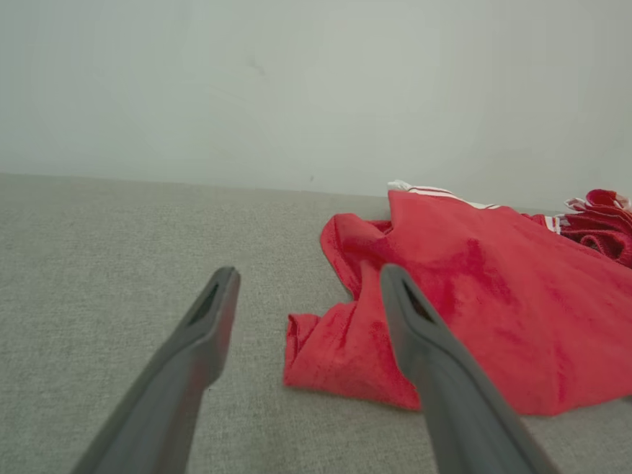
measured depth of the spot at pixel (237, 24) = 49.7 cm
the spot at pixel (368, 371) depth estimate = 16.9 cm
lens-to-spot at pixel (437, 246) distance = 23.1 cm
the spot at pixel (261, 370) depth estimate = 17.7 cm
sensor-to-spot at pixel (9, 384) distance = 14.3 cm
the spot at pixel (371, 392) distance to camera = 17.2 cm
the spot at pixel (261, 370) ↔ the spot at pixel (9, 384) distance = 11.3 cm
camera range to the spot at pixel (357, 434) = 16.3 cm
